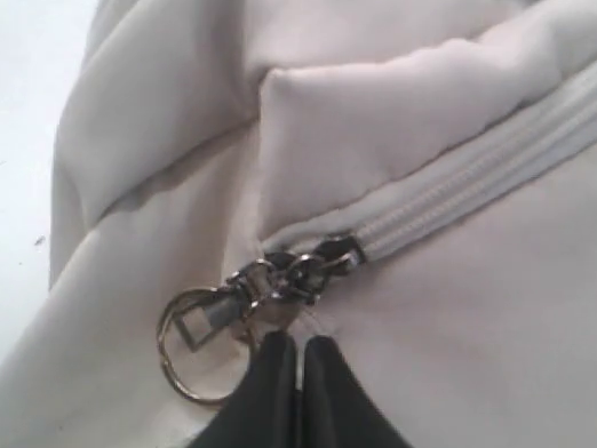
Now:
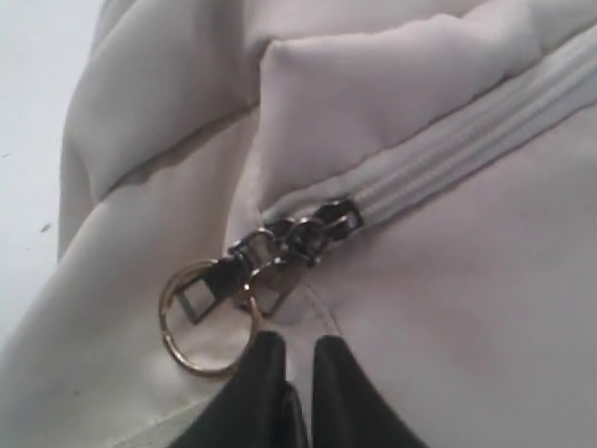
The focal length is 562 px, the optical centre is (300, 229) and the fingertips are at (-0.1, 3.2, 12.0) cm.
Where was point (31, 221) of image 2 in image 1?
[24, 233]
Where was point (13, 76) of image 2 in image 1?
[9, 79]
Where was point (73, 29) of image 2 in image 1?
[74, 31]
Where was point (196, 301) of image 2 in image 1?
[194, 329]
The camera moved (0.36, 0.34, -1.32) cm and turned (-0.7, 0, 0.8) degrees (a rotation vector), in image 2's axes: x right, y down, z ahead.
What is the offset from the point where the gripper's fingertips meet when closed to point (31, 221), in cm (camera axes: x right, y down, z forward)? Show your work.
Match in image 1: (24, 233)
Lens distortion: small
Without the rotation = (24, 233) rotated by (0.7, 0, -0.8) degrees = (24, 230)
Disparity in y = 230 - 221 = 9 px, too small to triangulate
Estimated depth ≈ 26.6 cm
Right of the camera = (x - centre x) · depth / focal length = (31 - 300) · 26.6 / 562 = -12.7 cm
Down from the camera = (y - centre y) · depth / focal length = (221 - 229) · 26.6 / 562 = -0.4 cm
Offset = (right, down, depth) - fingertips = (-12.7, -0.4, 26.6) - (-0.1, 3.2, 12.0) = (-12.6, -3.6, 14.6) cm
Would closing now pinch that exact spot? no
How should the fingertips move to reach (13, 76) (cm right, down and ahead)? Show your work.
Match in image 1: (9, 79)
Lens distortion: small
Without the rotation = (9, 79) rotated by (0.7, 0, -0.8) degrees = (6, 76)
Disparity in x = 6 - 13 = -7 px, too small to triangulate
Estimated depth ≈ 28.6 cm
Right of the camera ≈ -14.4 cm
Down from the camera ≈ -7.7 cm
Offset = (right, down, depth) - fingertips = (-14.4, -7.7, 28.6) - (-0.1, 3.2, 12.0) = (-14.3, -10.9, 16.6) cm
Would closing now pinch that exact spot? no
